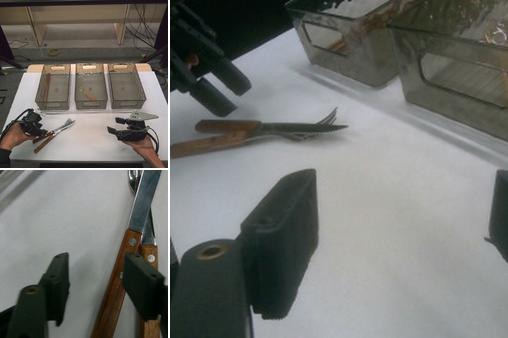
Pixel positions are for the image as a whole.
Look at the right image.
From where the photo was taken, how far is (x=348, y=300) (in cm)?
18.3

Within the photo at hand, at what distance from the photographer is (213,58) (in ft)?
1.124

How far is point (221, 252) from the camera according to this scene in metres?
0.068

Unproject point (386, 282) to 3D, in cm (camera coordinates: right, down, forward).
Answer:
(2.9, 6.9, 18.3)

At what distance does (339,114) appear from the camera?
1.046 ft

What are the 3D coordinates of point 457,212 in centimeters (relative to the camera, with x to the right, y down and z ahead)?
(8.0, 2.9, 19.7)

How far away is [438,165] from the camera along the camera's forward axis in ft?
0.755

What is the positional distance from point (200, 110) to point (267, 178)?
0.640 ft

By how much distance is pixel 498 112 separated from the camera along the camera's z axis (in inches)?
8.17

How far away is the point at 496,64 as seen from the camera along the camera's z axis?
0.184 meters

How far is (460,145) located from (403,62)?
0.291 feet

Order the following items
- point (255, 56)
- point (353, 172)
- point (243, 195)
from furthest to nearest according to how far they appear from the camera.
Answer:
point (255, 56) > point (243, 195) > point (353, 172)

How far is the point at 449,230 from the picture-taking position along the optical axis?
19.1cm

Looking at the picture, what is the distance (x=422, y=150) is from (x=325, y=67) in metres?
0.205

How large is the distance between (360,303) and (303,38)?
0.329 m

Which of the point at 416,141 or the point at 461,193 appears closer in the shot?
the point at 461,193

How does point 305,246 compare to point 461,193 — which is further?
point 461,193

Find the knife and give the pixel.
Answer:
[269,127]
